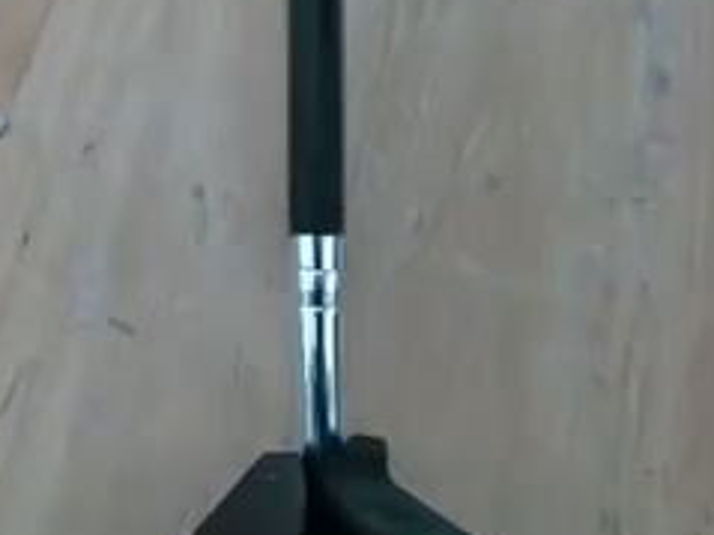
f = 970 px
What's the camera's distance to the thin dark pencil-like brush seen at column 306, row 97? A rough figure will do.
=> 5 in.
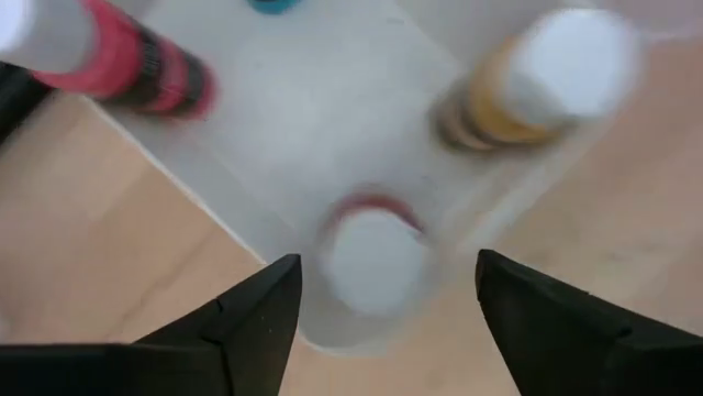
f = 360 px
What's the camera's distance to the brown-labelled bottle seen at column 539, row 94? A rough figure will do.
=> 4 in.
